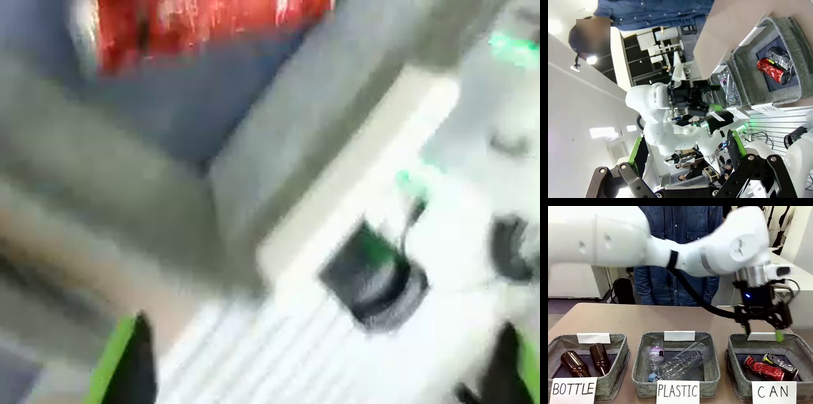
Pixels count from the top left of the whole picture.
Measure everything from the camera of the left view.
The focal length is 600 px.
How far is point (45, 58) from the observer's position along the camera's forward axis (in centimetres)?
30.3

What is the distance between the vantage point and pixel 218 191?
1.117ft

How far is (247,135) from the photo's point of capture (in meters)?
0.348

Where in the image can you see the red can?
[206,0]

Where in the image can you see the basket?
(309,125)

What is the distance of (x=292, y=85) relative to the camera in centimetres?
33.5

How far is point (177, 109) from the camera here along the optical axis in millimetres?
344

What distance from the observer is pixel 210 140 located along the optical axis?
0.358 meters

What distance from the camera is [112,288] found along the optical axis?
351mm

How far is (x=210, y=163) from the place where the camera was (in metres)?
0.361
